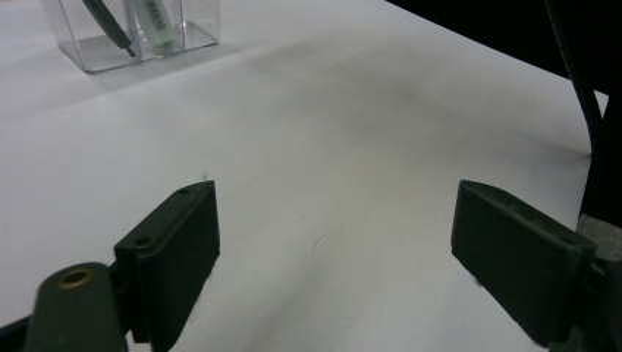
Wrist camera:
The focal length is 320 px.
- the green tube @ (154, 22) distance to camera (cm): 25.9
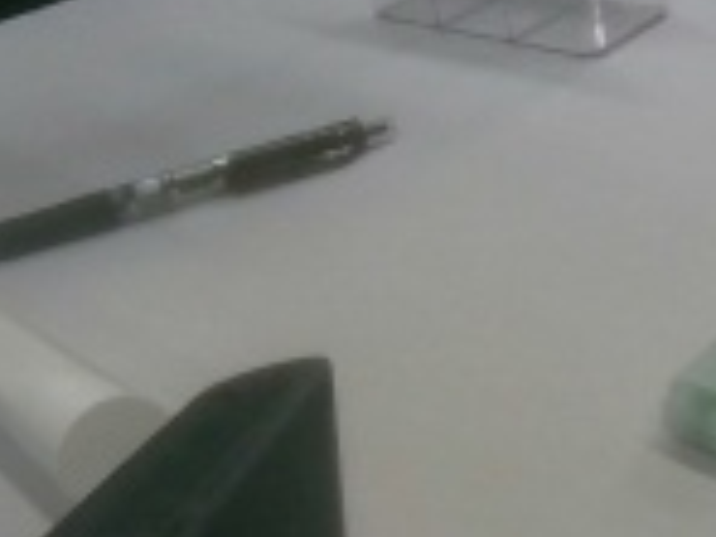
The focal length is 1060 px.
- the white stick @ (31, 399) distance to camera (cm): 26.0
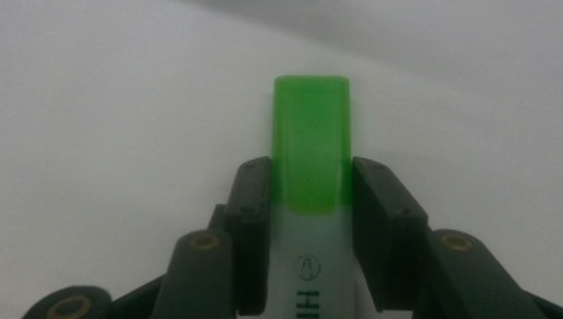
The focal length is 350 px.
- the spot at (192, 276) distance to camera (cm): 5.7
